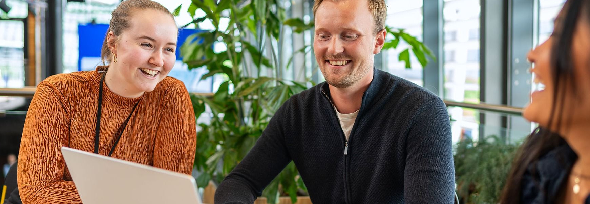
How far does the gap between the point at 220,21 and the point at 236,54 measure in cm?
19

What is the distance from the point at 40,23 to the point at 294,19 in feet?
38.1

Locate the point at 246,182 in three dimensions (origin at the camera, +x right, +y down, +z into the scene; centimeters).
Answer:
(-14, 24, 159)

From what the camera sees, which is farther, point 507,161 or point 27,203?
point 507,161

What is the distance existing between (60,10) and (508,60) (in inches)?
193

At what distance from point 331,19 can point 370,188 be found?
1.64 feet

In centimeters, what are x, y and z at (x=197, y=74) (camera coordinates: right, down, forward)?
(-89, -25, 491)

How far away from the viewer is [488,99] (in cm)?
336

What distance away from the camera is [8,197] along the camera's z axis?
1796 mm

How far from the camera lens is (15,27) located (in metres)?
12.5

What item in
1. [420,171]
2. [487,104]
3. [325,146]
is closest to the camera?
[420,171]

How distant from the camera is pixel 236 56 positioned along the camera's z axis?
2.90 m

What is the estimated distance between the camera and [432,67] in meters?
4.31

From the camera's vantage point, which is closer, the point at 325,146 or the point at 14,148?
the point at 325,146

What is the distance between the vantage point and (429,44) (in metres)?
4.30

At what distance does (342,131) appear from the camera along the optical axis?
159cm

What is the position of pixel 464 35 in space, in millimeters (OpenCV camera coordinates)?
(1183, -467, 3823)

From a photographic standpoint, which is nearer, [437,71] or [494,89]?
[494,89]

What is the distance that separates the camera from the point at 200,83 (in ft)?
16.8

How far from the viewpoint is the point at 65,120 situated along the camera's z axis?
1.56m

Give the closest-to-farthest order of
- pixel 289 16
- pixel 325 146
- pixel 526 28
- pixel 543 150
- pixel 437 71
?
pixel 543 150, pixel 325 146, pixel 526 28, pixel 437 71, pixel 289 16

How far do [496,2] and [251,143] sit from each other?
1.77 meters

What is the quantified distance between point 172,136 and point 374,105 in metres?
0.61
